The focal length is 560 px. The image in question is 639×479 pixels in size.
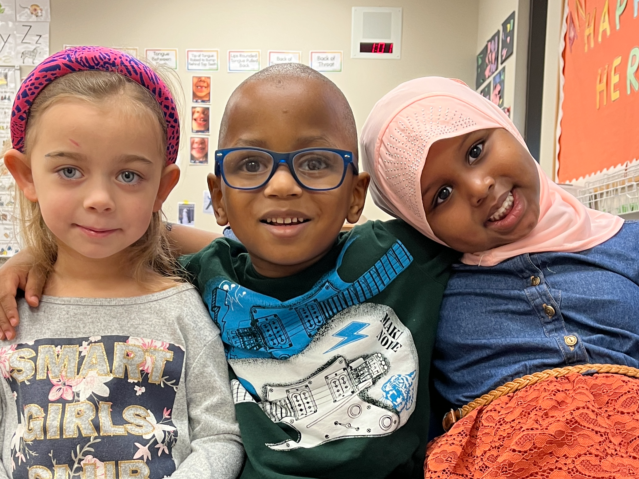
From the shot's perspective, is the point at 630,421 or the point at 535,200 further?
the point at 535,200

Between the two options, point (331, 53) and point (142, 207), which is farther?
point (331, 53)

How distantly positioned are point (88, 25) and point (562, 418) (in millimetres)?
4024

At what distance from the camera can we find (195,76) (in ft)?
12.6

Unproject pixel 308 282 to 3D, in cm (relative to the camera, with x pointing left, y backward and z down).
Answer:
(2, -93, 7)

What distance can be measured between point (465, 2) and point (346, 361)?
3.52 metres

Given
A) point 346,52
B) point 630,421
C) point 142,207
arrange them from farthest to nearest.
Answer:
point 346,52
point 142,207
point 630,421

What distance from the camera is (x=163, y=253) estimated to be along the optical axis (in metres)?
1.06

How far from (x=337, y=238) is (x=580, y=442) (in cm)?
50

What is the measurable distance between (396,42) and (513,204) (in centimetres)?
317

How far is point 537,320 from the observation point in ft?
2.88

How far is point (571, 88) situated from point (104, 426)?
243cm

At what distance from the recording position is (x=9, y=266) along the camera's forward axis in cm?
95

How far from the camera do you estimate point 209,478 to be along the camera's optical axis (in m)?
0.81

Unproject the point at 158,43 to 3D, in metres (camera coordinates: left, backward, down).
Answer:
(1.10, -3.84, -1.33)

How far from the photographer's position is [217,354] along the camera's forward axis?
3.04ft

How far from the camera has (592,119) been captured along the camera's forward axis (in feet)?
7.53

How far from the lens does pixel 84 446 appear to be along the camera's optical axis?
2.64 feet

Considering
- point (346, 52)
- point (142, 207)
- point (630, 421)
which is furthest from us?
point (346, 52)

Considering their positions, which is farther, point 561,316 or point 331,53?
point 331,53

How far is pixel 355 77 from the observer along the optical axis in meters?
3.82

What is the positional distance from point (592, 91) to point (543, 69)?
32.5 inches

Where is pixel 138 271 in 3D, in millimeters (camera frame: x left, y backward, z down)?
(310, -971, 56)
